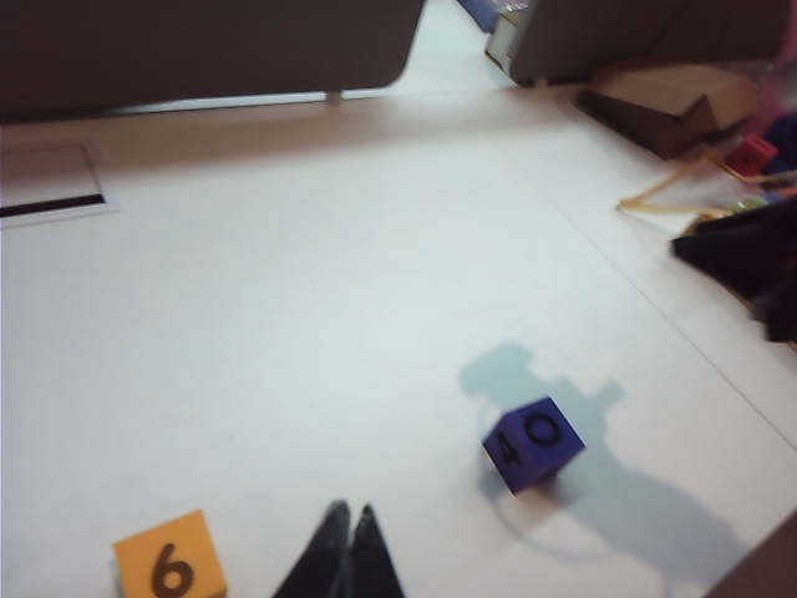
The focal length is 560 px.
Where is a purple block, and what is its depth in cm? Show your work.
Location: (534, 439)
Edge pixels: (495, 469), (565, 419)
Size in the image = sqrt((565 - 495)^2 + (469 - 419)^2) = 86 px
Actual size ≈ 7.1 cm
Depth = focal length * actual size / size in the image = 560 * 7.1 / 86 = 46.2 cm
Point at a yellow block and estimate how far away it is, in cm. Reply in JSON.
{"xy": [169, 562], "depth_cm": 32.1}
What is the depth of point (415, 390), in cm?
50.8
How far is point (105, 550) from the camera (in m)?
0.364
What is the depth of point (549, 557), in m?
0.439
